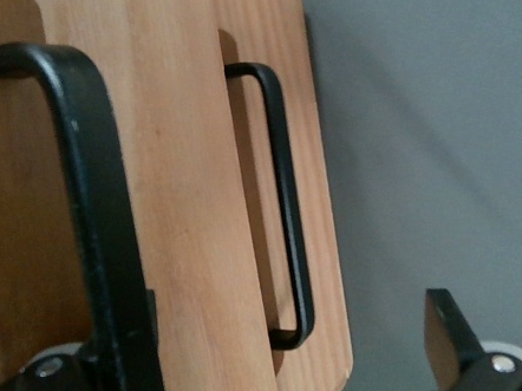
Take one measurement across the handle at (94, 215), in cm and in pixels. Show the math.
Physical span ≈ 8.8 cm
Edges: (26, 44), (163, 389)
Span in pixels = √((163 − 26)² + (389 − 44)²) = 371 px
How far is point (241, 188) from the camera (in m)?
0.22
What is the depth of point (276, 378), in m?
0.28
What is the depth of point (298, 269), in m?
0.26
